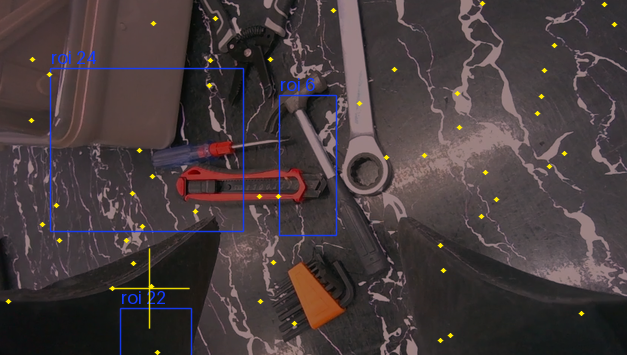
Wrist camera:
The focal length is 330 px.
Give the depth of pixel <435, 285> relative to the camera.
About 0.10 metres.
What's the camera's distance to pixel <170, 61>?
About 0.32 metres.
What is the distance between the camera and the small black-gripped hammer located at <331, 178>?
About 0.26 metres.
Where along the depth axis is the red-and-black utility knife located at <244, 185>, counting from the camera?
About 0.29 metres.
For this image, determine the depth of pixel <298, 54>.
About 0.29 metres.
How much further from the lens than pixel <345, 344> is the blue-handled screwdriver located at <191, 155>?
About 0.06 metres.
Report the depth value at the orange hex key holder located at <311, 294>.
About 0.26 metres.
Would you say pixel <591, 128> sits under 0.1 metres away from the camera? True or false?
False.
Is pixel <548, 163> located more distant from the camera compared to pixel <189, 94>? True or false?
False.
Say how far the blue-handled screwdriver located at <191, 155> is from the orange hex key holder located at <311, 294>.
About 0.17 metres.
